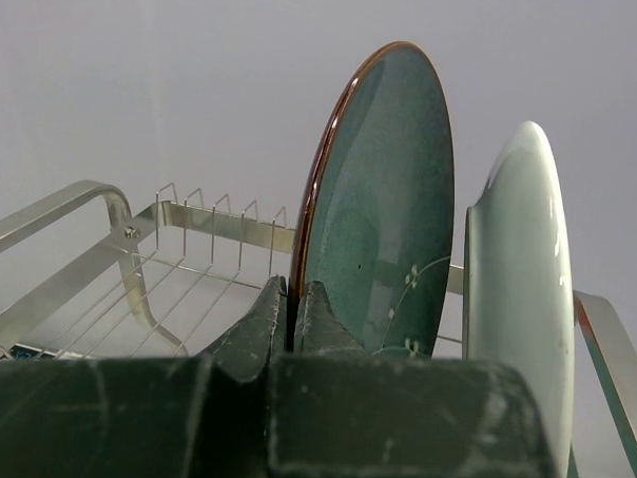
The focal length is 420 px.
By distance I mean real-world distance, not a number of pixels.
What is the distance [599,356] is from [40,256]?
693 mm

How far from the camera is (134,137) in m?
0.487

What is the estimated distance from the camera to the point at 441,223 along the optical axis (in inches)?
10.74

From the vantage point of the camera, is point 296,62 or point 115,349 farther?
point 115,349

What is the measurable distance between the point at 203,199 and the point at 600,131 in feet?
1.391

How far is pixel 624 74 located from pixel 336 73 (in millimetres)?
249

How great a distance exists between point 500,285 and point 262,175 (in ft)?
1.165

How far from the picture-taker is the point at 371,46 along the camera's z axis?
0.388 metres

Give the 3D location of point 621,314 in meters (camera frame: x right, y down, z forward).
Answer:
(0.337, 0.084, 0.458)

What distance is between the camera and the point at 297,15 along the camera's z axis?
38.7cm

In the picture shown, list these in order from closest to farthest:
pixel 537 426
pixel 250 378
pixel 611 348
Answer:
1. pixel 537 426
2. pixel 250 378
3. pixel 611 348

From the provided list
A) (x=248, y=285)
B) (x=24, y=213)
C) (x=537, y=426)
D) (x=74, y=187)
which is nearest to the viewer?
(x=537, y=426)

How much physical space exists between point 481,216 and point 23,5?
516 millimetres

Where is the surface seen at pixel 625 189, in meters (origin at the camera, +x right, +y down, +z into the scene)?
(0.293, -0.047, 0.393)

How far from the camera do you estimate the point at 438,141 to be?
0.819 ft

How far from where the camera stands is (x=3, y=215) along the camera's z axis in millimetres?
587

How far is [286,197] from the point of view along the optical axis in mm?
483

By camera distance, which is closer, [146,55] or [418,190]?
[418,190]

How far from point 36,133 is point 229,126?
10.22 inches

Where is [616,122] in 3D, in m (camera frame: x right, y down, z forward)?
(0.266, -0.104, 0.369)

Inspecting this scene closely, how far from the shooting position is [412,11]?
36.4cm

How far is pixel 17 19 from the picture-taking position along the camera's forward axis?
0.445 metres

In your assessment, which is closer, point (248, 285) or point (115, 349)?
point (248, 285)
